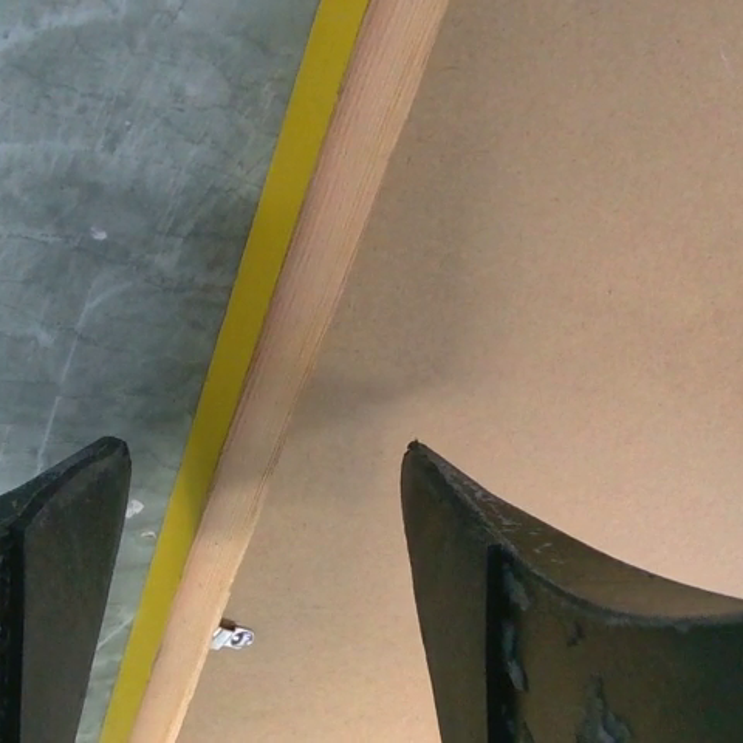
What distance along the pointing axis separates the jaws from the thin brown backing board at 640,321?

Looks like 53 mm.

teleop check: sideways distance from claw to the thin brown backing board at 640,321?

106 mm to the right or so.

